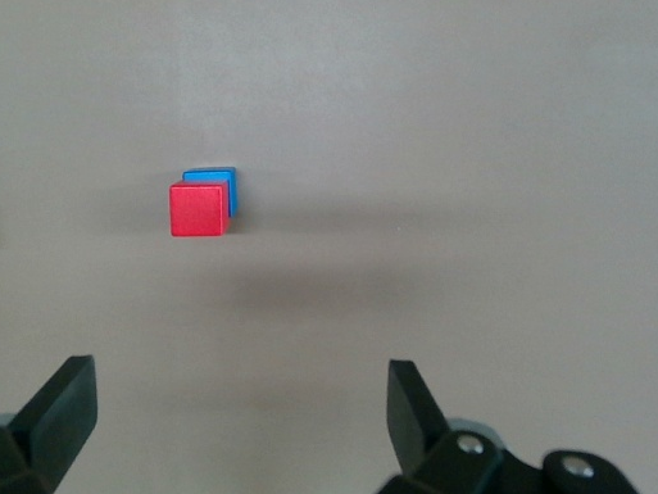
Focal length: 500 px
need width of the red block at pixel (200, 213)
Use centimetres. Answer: 5.3 centimetres
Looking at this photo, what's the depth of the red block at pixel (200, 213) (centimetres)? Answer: 46.0 centimetres
